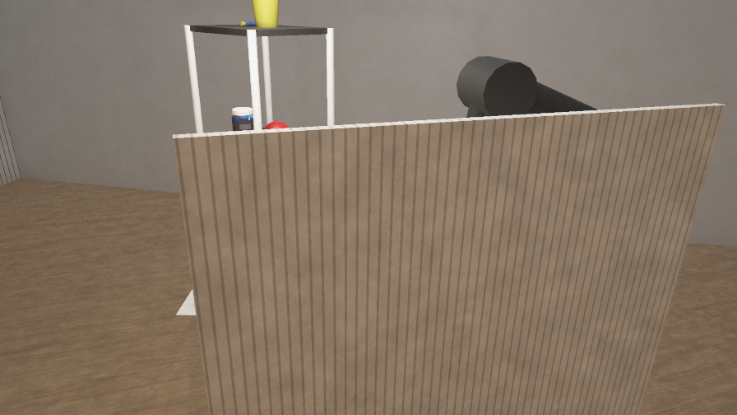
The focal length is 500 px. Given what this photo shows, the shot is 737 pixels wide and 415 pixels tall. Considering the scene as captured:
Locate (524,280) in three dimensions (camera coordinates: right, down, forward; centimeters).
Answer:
(28.6, 13.4, 91.6)

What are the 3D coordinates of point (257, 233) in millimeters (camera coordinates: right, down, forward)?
(-159, 37, 711)

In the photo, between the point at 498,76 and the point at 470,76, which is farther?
the point at 470,76

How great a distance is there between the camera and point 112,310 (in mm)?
2610

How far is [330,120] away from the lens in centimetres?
143.2

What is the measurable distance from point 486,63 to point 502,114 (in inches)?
3.94

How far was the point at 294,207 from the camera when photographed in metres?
0.716

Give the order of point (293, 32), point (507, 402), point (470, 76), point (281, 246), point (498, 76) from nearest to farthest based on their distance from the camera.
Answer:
point (281, 246) < point (498, 76) < point (470, 76) < point (507, 402) < point (293, 32)

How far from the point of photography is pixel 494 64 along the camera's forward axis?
90.8 centimetres

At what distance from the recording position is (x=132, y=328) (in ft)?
8.097

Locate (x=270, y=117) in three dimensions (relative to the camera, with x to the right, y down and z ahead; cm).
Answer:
(-32.1, -29.4, 162.9)

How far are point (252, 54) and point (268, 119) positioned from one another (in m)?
0.455

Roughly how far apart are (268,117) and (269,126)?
10.23 inches

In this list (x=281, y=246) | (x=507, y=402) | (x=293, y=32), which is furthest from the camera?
(x=293, y=32)

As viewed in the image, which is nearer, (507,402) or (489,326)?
(489,326)

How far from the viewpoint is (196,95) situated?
141.8cm

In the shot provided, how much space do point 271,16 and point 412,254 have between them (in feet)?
2.648

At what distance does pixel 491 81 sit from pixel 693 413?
1.879 metres

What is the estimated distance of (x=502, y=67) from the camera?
88.7cm

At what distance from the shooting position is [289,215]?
0.718 meters

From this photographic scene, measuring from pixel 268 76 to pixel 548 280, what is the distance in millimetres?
1072

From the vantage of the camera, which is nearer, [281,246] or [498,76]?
[281,246]

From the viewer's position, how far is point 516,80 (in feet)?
2.963
